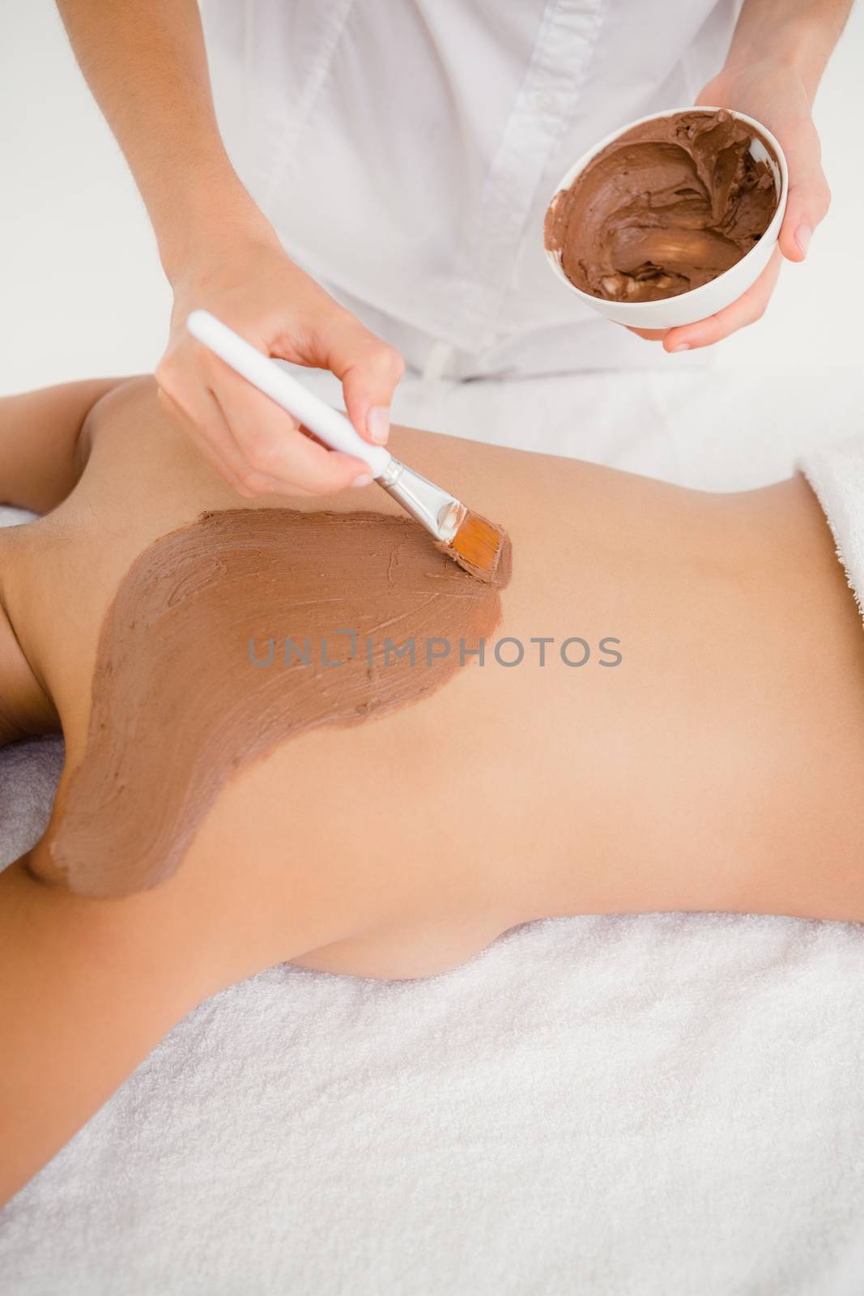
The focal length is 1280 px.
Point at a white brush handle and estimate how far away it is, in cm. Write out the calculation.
Pixel: (285, 392)
Opposite edges: (189, 317), (386, 466)
Span in the image = sqrt((386 - 189)^2 + (466 - 317)^2) = 247 px
Real span ≈ 10.8 cm
Distance = focal length * real span / span in the image = 1280 * 10.8 / 247 = 56.0 cm
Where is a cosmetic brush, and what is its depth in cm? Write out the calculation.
Pixel: (345, 438)
Opposite edges: (192, 314), (498, 560)
Span in the image = sqrt((498 - 192)^2 + (560 - 314)^2) = 393 px
Real span ≈ 18.9 cm
Distance = focal length * real span / span in the image = 1280 * 18.9 / 393 = 61.6 cm
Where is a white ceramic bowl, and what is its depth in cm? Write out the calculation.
Pixel: (710, 289)
Opposite edges: (615, 321), (777, 144)
Span in the image = sqrt((777 - 615)^2 + (321 - 144)^2) = 240 px
Real span ≈ 12.7 cm
Distance = focal length * real span / span in the image = 1280 * 12.7 / 240 = 67.7 cm
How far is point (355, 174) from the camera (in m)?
0.906
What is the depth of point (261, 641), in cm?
65.7
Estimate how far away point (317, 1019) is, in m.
0.745
